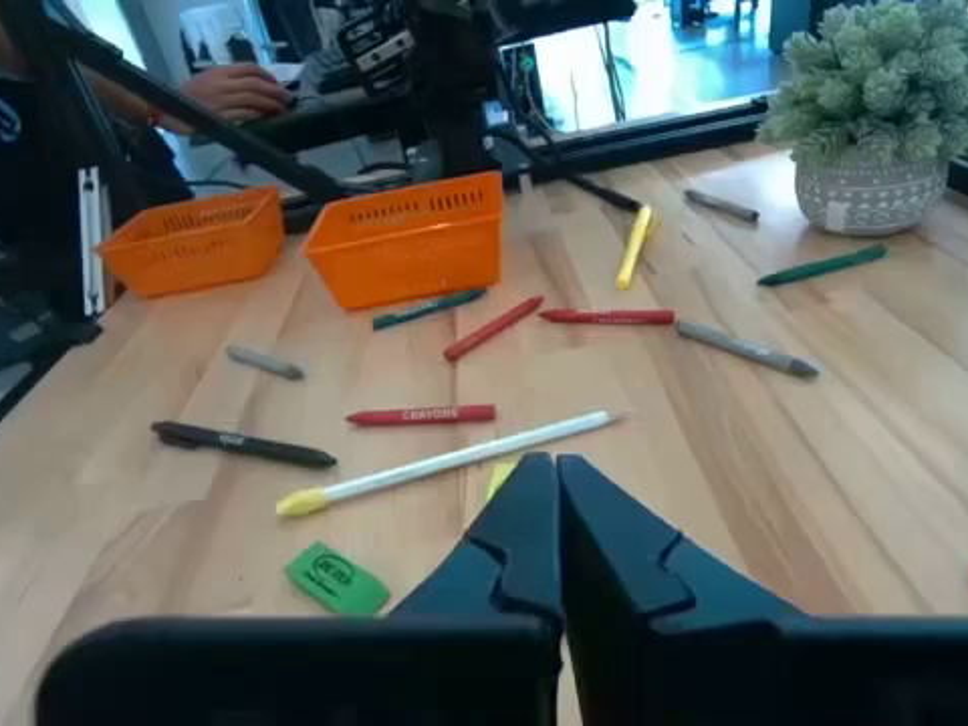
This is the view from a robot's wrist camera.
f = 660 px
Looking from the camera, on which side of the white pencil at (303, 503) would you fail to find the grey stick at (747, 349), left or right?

Left.

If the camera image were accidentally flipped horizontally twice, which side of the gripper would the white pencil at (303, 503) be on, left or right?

Left.

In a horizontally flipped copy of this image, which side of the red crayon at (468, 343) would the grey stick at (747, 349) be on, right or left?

Left.

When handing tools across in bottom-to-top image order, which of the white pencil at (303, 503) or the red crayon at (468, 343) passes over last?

The red crayon.

